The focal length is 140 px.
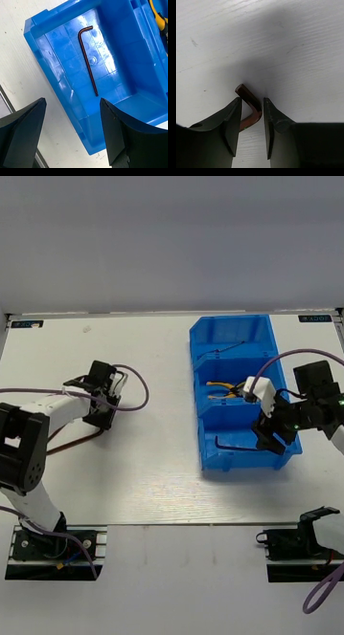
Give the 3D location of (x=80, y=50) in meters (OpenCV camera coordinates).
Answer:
(-0.009, -0.071, 0.288)

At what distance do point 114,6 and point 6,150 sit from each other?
0.772 ft

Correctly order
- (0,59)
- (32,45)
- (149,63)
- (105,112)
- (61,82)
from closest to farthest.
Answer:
1. (105,112)
2. (32,45)
3. (149,63)
4. (61,82)
5. (0,59)

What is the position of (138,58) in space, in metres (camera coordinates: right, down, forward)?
(0.089, -0.041, 0.228)

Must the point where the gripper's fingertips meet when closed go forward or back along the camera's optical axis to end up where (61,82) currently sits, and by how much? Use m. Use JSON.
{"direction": "forward", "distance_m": 0.074}

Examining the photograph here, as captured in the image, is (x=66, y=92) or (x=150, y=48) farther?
(x=66, y=92)

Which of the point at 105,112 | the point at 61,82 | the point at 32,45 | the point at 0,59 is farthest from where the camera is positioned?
the point at 0,59

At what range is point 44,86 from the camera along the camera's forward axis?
0.302 metres

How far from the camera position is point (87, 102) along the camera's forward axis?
1.014 feet

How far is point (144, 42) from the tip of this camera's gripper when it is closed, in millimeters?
127

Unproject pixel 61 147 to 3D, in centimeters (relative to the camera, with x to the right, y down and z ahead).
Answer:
(-5.5, 15.7, 33.2)

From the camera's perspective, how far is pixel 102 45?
0.948ft

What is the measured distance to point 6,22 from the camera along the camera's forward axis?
0.275 m

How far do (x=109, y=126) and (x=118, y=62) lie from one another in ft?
0.692

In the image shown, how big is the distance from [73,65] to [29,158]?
0.216 meters

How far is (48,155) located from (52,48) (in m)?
0.259

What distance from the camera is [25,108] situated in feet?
0.349

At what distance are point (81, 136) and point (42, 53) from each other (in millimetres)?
132

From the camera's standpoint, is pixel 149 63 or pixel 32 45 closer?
pixel 32 45

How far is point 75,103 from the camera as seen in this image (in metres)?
0.275

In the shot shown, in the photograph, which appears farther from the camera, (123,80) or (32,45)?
(123,80)

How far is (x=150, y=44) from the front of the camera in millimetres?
186

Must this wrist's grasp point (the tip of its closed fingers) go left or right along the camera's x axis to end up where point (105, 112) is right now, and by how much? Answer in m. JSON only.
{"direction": "right", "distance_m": 0.032}

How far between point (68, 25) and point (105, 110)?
215 mm

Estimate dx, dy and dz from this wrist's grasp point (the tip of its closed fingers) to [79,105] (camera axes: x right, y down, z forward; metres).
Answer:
(0.002, 0.028, 0.156)

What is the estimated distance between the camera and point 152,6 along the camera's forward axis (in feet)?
0.836

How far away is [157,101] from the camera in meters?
0.231
